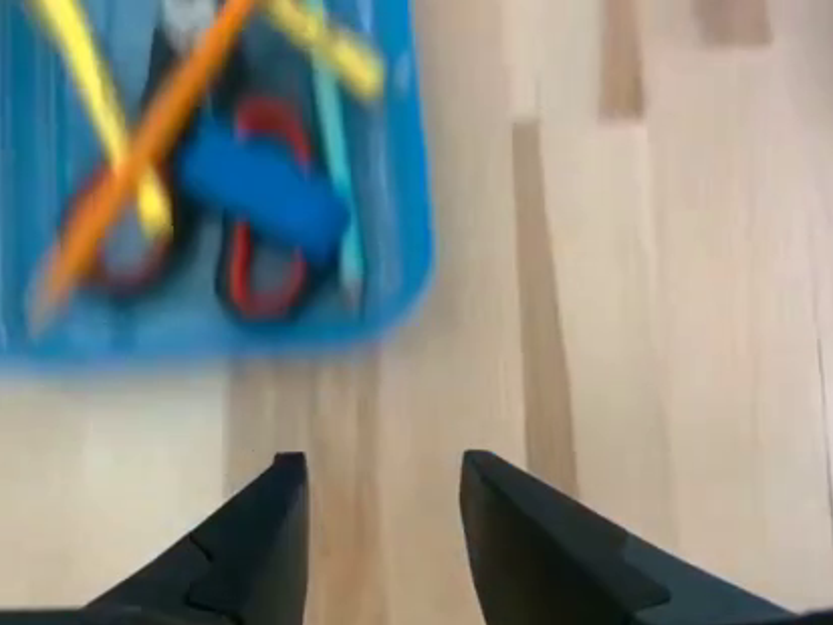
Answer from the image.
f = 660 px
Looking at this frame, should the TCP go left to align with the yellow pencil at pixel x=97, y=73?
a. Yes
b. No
a
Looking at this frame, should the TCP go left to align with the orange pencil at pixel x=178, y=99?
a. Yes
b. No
a
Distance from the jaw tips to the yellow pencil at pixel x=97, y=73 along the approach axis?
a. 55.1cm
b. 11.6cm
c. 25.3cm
b
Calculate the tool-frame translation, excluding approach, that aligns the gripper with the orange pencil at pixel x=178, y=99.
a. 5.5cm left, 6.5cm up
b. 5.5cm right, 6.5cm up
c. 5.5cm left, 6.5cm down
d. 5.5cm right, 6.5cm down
a
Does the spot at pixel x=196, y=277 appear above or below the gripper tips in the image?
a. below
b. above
b
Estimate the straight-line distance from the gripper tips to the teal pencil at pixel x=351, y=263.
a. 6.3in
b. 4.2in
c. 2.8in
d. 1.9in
b
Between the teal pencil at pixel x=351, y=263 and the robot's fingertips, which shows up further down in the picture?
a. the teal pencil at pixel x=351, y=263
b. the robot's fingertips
b
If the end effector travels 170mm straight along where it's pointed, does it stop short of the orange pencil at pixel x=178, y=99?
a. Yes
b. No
b
